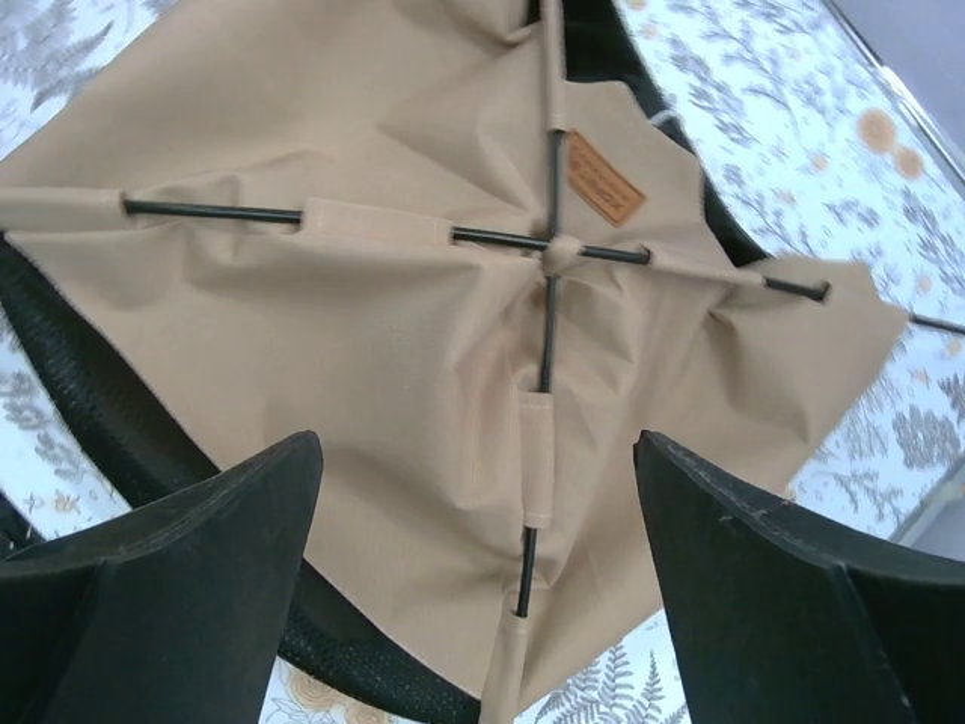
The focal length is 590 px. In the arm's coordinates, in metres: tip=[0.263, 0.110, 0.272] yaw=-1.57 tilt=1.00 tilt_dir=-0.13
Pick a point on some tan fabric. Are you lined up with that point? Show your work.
Tan fabric: at (356, 328)
Spot straight below the gripper: (422, 440)
Gap right in the picture: about -0.033 m
Gap up in the picture: about 0.054 m
Picture right, in the arm's axes = (cos(yaw), sin(yaw)) = (cos(-1.57), sin(-1.57)) = (0.001, -1.000)
Picture up, in the arm's axes = (-sin(yaw), cos(yaw)) = (1.000, 0.001)
Move = gap right * picture right + gap up * picture up = -0.033 * (0.001, -1.000) + 0.054 * (1.000, 0.001) = (0.054, 0.033) m
Target = tip + move = (0.263, 0.110) + (0.054, 0.033) = (0.317, 0.143) m
Length of the move = sqrt(0.054^2 + 0.033^2) = 0.063 m
Lined up (within 0.02 m)? 0.063 >= 0.02, so no
